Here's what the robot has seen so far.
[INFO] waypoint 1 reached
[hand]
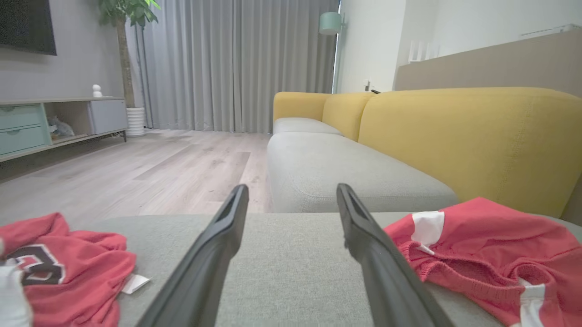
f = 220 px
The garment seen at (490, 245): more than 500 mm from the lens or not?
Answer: no
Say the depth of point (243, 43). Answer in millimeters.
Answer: 3294
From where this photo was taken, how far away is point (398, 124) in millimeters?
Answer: 1171
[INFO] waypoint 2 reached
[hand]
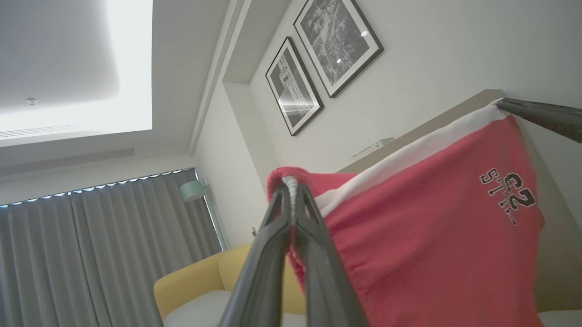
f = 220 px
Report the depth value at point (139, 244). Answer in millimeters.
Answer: 2881
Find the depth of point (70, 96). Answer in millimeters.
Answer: 1850
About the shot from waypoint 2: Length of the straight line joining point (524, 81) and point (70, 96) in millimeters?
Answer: 2982
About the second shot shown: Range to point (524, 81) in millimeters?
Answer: 750
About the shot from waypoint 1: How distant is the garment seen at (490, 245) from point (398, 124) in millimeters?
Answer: 1015
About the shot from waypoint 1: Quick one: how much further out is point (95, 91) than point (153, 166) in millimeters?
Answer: 464
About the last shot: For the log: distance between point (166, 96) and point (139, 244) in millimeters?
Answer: 1969
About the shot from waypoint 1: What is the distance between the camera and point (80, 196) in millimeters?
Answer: 1228
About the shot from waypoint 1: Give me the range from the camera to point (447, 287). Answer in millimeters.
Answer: 245
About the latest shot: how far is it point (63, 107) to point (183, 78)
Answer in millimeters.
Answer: 1105
